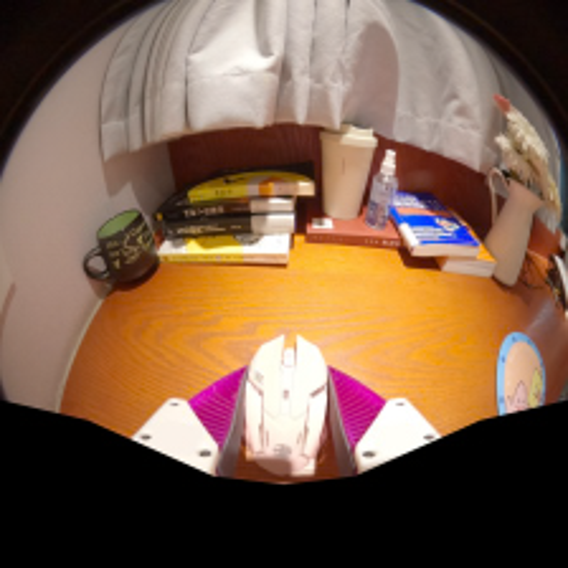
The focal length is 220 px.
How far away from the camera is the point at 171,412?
0.273 ft

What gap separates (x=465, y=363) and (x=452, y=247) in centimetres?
18.1

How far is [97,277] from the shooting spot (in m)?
0.245

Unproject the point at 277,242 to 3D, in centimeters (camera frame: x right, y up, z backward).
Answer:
(-1.0, 5.8, -31.0)

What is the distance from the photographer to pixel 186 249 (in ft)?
1.042

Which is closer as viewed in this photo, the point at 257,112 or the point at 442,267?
the point at 257,112

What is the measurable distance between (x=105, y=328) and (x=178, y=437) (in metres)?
0.269

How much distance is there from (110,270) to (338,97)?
1.268 feet

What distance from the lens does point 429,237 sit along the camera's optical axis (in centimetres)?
28.8

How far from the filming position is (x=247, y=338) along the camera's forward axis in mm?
230

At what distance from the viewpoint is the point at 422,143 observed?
0.962 ft

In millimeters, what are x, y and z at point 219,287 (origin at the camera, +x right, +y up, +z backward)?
(-87, -6, -287)

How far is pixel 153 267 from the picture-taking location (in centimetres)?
32.4

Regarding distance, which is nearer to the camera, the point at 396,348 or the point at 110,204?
the point at 396,348

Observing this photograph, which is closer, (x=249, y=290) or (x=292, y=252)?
(x=249, y=290)

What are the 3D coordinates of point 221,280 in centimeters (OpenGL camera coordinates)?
(-8.6, 0.4, -29.7)

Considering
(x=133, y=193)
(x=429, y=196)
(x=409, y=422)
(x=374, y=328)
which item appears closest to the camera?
(x=409, y=422)

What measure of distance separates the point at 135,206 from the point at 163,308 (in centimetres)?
22.7

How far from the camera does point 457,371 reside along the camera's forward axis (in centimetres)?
17.9

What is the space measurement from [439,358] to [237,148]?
504 millimetres

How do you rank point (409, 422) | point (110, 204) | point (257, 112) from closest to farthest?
point (409, 422) → point (257, 112) → point (110, 204)

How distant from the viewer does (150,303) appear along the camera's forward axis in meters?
0.267

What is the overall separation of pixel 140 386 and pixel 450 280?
0.454 m
